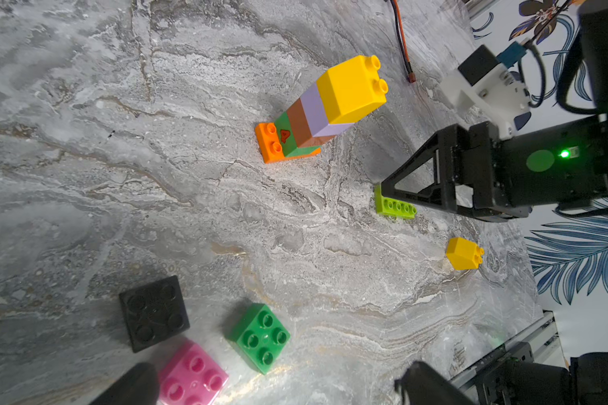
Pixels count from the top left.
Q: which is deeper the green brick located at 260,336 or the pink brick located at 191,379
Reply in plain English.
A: Comparing how far the green brick located at 260,336 and the pink brick located at 191,379 are from the camera, the farther is the green brick.
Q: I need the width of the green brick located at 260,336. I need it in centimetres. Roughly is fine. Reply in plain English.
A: The green brick located at 260,336 measures 4 cm across.
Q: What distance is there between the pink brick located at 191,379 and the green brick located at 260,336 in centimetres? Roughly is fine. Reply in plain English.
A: Taking depth into account, the pink brick located at 191,379 and the green brick located at 260,336 are 5 cm apart.
